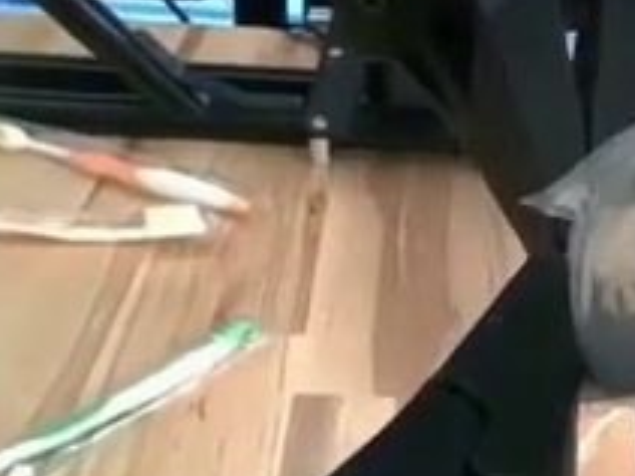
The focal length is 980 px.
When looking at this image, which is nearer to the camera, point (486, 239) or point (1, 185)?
point (486, 239)

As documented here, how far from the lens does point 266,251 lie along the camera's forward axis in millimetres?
532

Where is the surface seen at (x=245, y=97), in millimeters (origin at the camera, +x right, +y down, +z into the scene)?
(-43, -89, 632)

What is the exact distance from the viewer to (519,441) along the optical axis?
0.065 metres

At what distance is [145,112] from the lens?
63.4 cm

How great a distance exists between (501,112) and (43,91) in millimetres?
565

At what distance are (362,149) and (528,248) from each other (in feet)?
1.635

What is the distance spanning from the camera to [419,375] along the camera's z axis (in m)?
0.451

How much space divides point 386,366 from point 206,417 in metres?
0.081

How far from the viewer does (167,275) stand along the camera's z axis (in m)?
0.516

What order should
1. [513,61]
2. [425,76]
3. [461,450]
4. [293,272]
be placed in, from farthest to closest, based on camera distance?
[293,272] > [425,76] > [513,61] > [461,450]

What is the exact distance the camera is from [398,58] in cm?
17.5

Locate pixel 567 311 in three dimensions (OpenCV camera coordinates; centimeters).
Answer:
(2.2, 0.7, 8.5)

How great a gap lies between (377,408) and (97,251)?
0.596 ft

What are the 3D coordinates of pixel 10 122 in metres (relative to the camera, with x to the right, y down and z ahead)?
(-0.180, -0.072, 0.631)

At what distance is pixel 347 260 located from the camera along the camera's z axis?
20.68 inches

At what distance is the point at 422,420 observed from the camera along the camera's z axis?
0.069 m

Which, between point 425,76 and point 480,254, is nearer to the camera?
point 425,76

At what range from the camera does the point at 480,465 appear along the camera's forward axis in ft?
0.205

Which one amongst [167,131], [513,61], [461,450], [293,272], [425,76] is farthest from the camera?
[167,131]

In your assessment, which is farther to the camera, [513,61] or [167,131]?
[167,131]

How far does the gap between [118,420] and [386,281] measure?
5.76 inches

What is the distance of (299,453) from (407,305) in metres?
0.106
